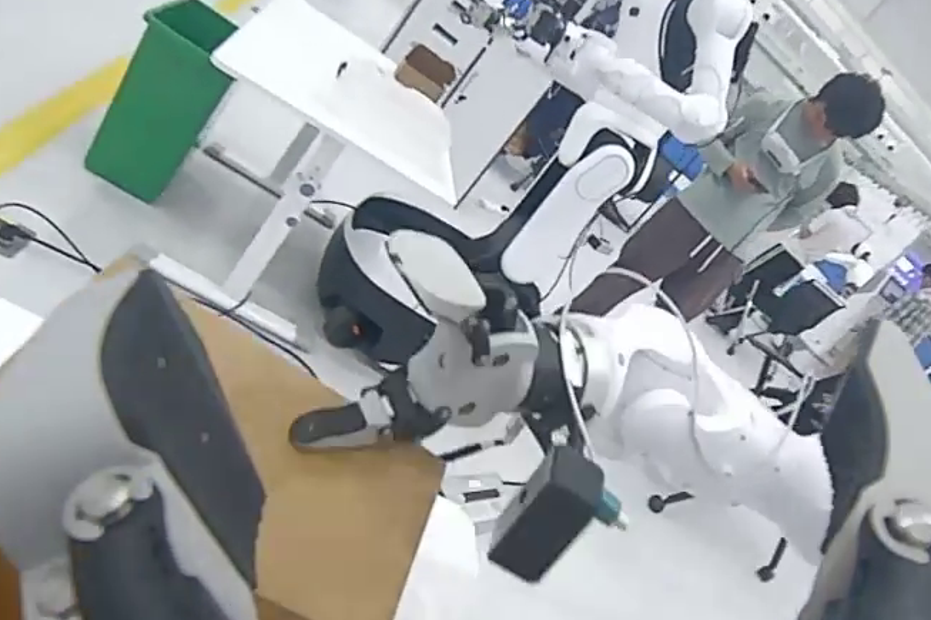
Before I do anything, I need to know how wide the green bin at column 170, row 90 is. Answer in m.
=> 0.22 meters
Work out how long the green bin at column 170, row 90 is. Answer in m.
=> 0.57 meters
How far away does the green bin at column 170, row 90 sit from the point where this was shot in m?
=> 1.70 meters
